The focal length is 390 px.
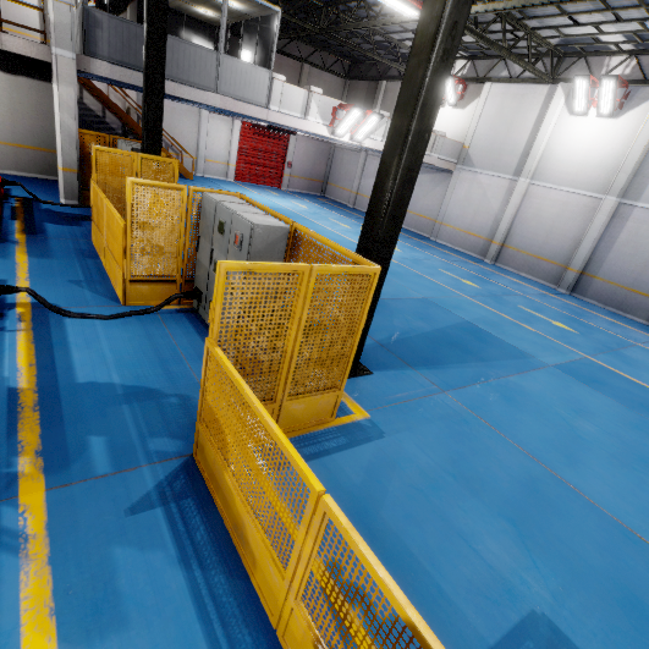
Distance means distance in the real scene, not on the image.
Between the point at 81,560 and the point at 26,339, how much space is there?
3.80 metres

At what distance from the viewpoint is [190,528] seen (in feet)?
11.4

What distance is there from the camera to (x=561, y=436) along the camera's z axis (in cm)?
655

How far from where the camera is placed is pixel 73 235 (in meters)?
9.90

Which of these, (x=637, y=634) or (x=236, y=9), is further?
(x=236, y=9)

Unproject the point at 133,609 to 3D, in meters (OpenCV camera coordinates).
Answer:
(-1.43, 2.13, 2.78)

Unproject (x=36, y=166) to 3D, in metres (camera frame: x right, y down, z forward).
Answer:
(-10.94, -5.93, 14.65)

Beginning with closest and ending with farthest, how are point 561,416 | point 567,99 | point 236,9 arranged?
1. point 561,416
2. point 236,9
3. point 567,99

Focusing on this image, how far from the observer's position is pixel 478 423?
6.31 metres

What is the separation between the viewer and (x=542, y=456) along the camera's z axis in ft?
19.3

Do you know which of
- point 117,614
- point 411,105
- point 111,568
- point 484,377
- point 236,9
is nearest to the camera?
point 117,614

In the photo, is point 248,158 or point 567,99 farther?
point 248,158

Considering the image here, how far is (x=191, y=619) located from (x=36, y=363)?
3.97 metres

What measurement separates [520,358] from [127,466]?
8.59 m

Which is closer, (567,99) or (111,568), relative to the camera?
(111,568)

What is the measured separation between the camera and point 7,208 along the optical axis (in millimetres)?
10642

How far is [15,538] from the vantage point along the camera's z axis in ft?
9.89

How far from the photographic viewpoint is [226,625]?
9.32 ft

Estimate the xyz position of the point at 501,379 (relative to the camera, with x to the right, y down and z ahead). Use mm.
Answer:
(3584, 1140, 8051)

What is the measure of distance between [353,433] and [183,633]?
3.06 m

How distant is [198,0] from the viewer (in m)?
14.8

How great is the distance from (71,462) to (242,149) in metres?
26.9

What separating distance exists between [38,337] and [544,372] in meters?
9.77
